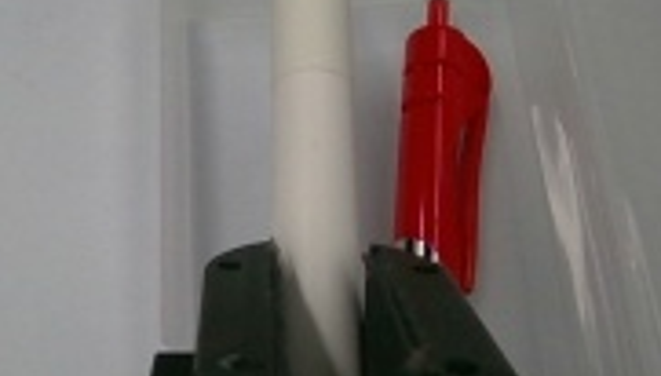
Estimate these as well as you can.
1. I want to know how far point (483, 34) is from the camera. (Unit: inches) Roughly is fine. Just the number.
7
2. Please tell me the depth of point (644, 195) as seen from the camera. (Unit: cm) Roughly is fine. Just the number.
15
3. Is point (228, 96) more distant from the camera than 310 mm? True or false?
False
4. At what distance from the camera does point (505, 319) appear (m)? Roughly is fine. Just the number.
0.14
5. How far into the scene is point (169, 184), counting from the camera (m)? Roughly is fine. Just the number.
0.15
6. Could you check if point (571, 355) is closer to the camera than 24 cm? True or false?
True
